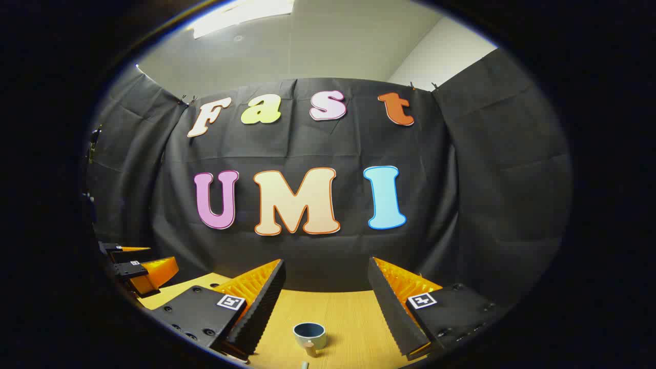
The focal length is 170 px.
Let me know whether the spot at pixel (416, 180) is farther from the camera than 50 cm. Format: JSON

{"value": true}

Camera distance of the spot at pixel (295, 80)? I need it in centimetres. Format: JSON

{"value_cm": 83.4}

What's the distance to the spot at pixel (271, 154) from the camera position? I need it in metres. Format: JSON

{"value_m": 0.718}

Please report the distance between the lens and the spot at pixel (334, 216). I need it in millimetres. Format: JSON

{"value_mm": 653}

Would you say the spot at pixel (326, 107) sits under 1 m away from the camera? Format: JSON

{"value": true}

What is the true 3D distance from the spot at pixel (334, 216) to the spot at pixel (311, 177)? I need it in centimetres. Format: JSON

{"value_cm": 20.5}

